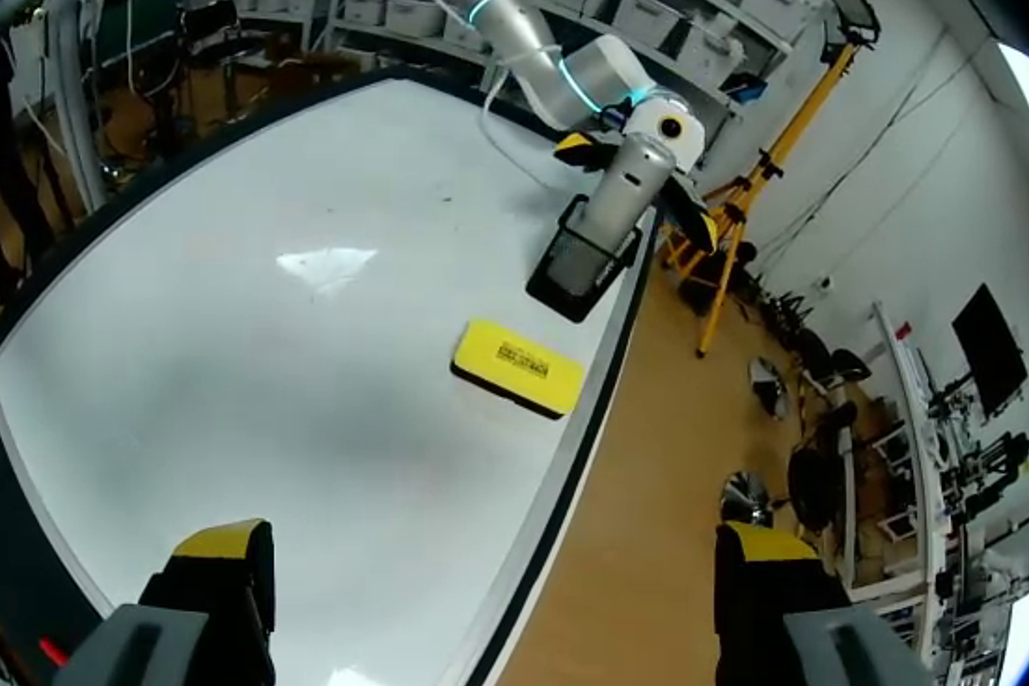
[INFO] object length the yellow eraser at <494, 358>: 109 mm
